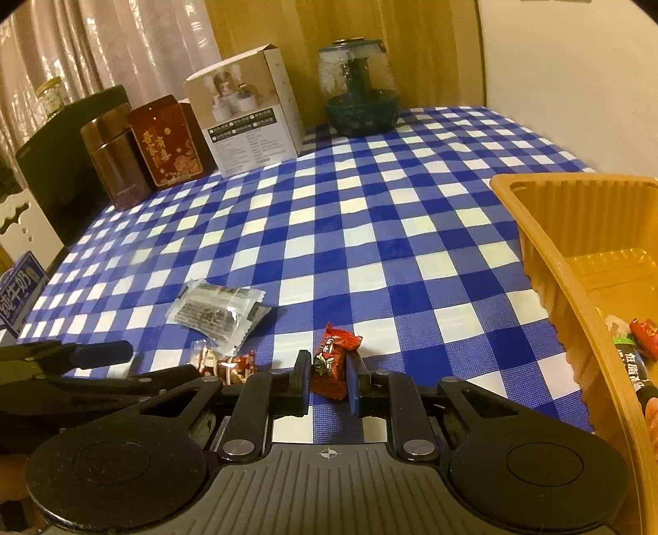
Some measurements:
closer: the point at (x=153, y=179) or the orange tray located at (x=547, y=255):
orange tray located at (x=547, y=255)
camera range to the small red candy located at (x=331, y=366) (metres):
0.137
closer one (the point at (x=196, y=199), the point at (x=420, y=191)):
point at (x=420, y=191)
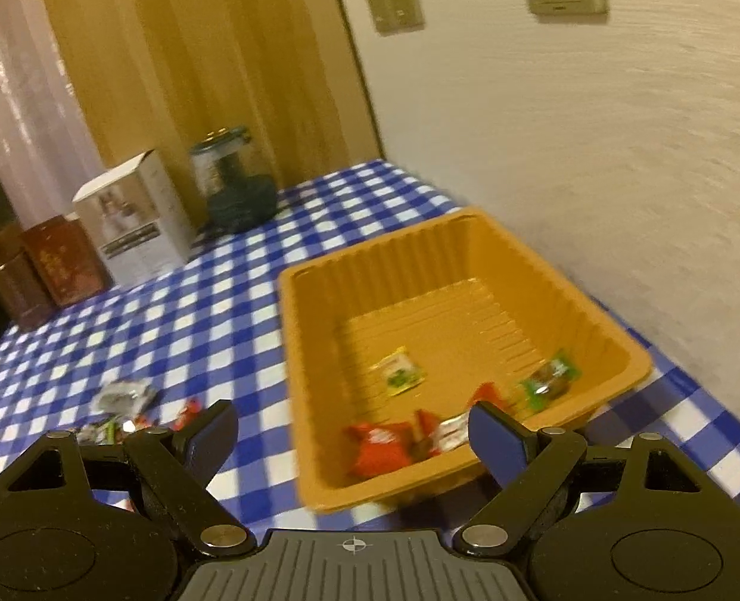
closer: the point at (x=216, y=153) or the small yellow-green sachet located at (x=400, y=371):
small yellow-green sachet located at (x=400, y=371)
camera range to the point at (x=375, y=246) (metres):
0.430
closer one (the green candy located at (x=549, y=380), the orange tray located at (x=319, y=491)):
orange tray
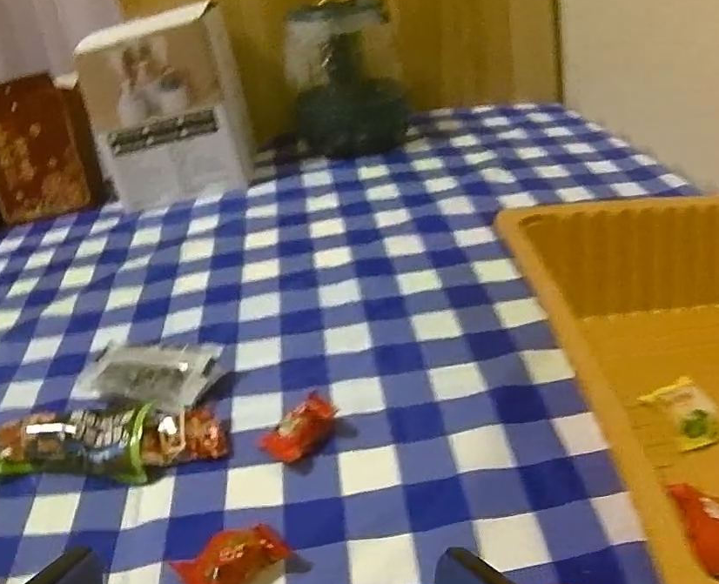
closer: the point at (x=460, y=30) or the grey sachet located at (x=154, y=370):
grey sachet located at (x=154, y=370)
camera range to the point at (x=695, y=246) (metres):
0.373
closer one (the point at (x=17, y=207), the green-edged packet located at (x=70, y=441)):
green-edged packet located at (x=70, y=441)
